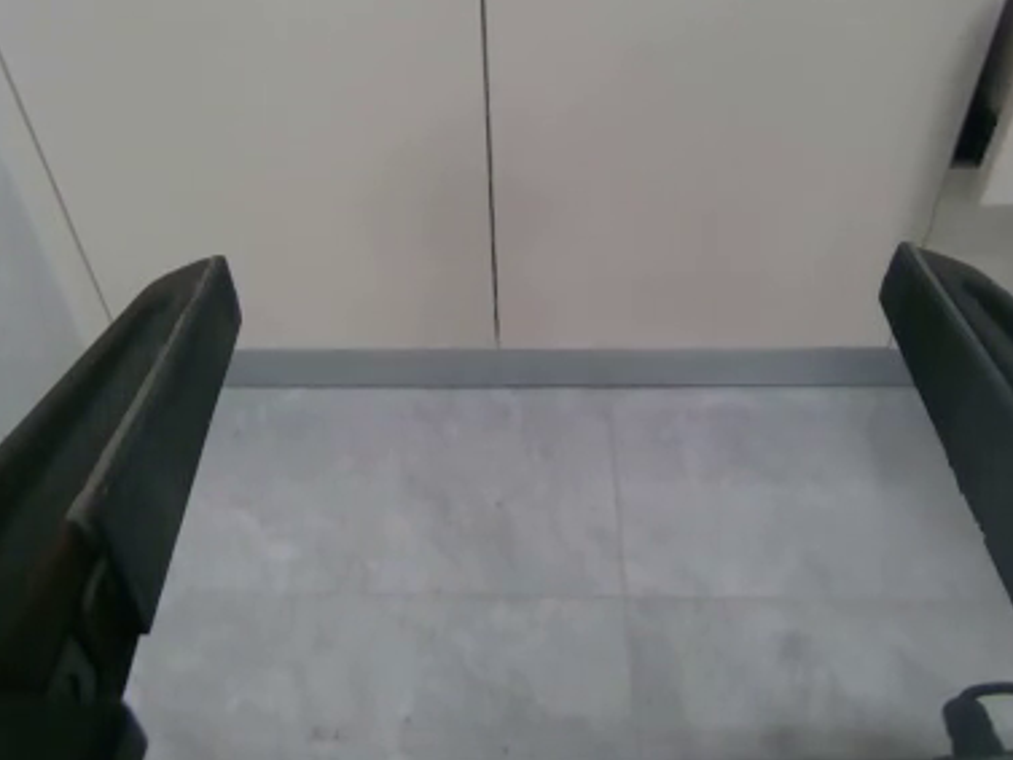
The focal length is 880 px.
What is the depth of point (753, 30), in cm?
71.8
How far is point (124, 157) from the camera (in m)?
0.796
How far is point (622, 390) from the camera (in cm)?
105.8
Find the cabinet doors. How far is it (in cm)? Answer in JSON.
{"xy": [503, 68], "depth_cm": 74.4}
